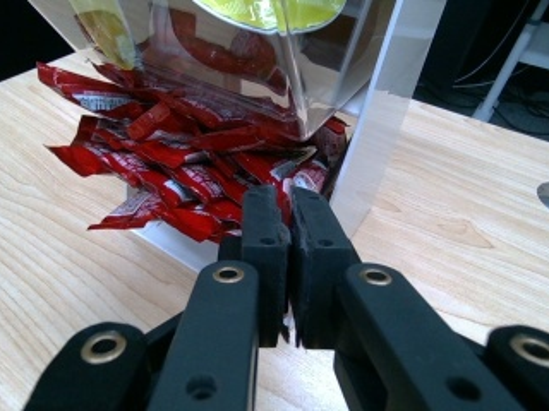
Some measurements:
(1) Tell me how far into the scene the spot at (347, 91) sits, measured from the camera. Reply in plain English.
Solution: About 0.144 meters from the camera.
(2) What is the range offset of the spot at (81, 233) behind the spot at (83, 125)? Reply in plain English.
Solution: Roughly 0.078 meters farther from the camera.
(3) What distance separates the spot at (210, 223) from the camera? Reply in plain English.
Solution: It's 0.147 meters away.
